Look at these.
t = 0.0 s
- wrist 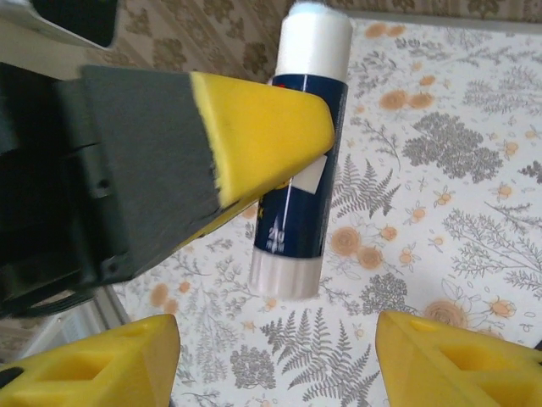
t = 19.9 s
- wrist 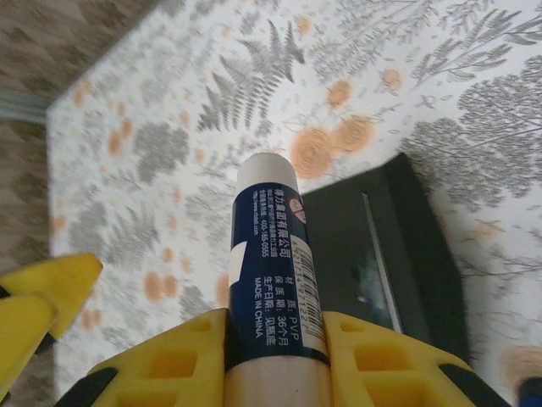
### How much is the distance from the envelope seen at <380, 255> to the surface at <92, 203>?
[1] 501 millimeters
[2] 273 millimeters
1

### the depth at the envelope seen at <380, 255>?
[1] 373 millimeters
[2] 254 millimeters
2

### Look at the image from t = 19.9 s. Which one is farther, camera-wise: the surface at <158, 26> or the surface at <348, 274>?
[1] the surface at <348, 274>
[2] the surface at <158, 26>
2

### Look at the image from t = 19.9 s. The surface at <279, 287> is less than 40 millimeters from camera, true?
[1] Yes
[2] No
2

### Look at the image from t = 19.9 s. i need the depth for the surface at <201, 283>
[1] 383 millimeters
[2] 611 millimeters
1

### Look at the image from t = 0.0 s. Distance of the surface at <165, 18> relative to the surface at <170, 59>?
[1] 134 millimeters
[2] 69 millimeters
2

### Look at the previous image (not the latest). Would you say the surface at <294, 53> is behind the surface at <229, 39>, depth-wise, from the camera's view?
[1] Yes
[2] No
2

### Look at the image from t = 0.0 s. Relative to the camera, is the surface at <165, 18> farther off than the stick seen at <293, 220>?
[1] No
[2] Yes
2

